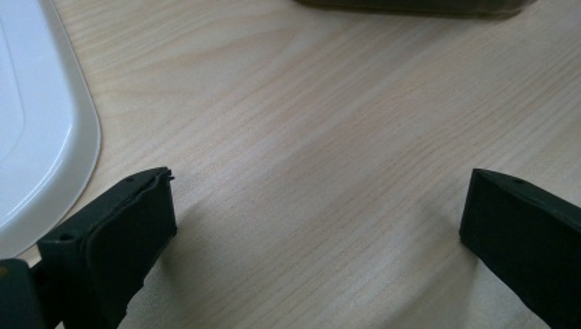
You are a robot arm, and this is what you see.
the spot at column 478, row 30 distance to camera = 13.6 cm
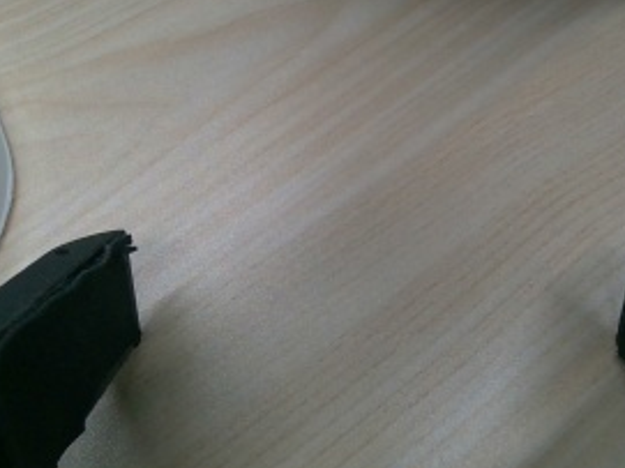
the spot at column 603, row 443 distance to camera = 8.7 cm
